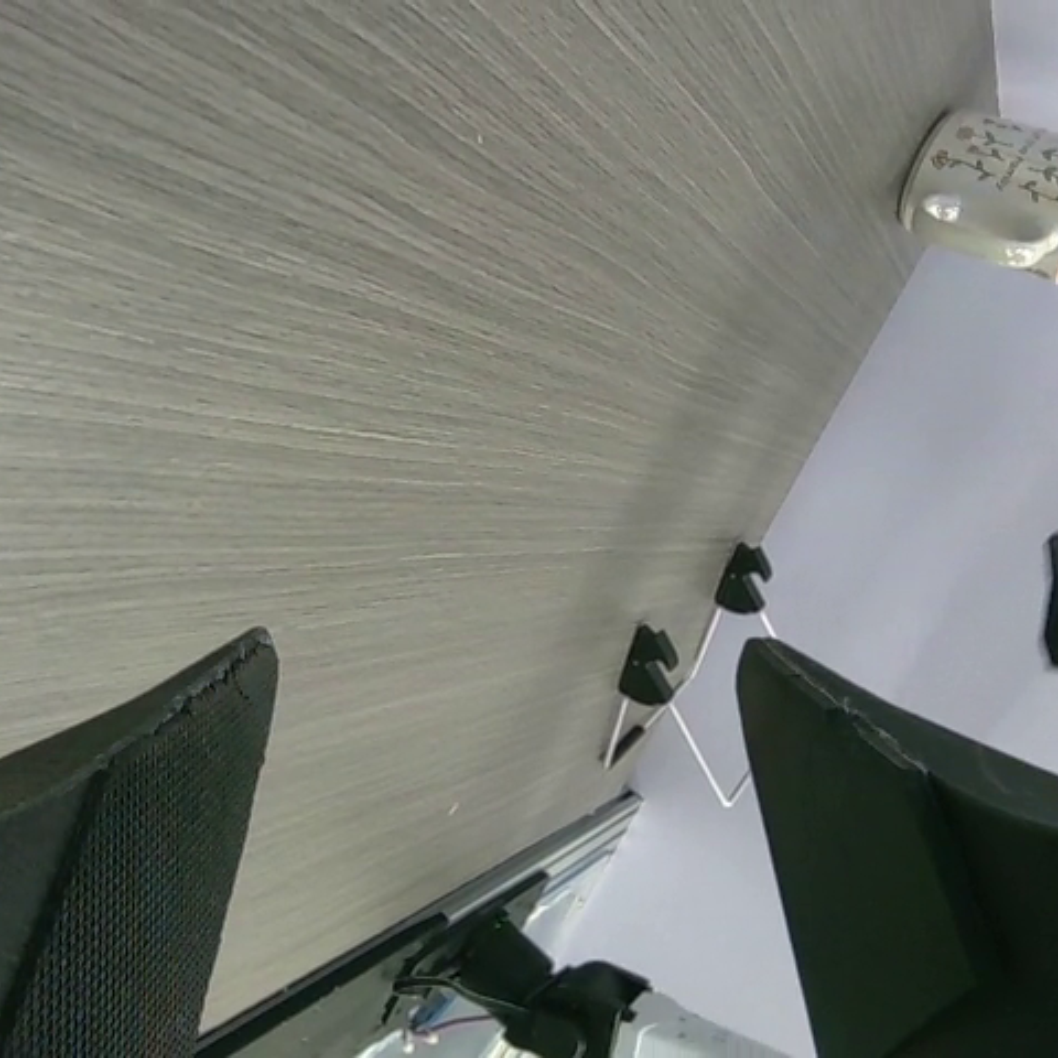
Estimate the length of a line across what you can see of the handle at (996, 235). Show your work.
Real size ≈ 9.2 cm
Opposite edges: (915, 212), (1050, 251)
Size in the image = √((1050 - 915)² + (251 - 212)²) = 141 px
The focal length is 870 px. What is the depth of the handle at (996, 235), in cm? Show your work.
Depth = focal length · real size / size in the image = 870 · 9.2 / 141 = 56.8 cm
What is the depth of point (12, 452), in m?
0.208
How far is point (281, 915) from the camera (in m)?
0.439
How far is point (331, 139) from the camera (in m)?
0.234
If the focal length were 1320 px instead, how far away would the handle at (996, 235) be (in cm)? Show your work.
Depth = focal length · real size / size in the image = 1320 · 9.2 / 141 = 86.1 cm
